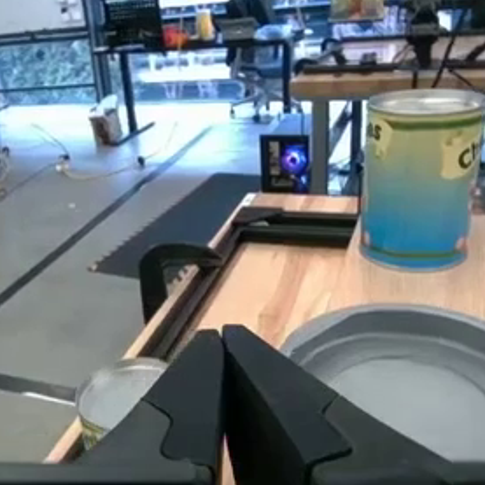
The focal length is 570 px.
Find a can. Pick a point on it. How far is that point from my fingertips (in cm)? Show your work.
Where the fingertips would meet: at (217, 351), depth ≈ 11.0 cm
Can: at (426, 121), depth ≈ 31.4 cm
Ahead = object depth - fingertip depth = 31.4 - 11.0 = 20.4 cm
Right of the fingertips ≈ 13.5 cm
Down from the fingertips ≈ -9.2 cm
Distance = sqrt(ahead^2 + right^2 + down^2) = sqrt(20.4^2 + 13.5^2 + (-9.2)^2) = 26.1 cm
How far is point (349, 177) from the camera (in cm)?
283.6
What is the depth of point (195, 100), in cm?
483.2
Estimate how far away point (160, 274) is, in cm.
68.5
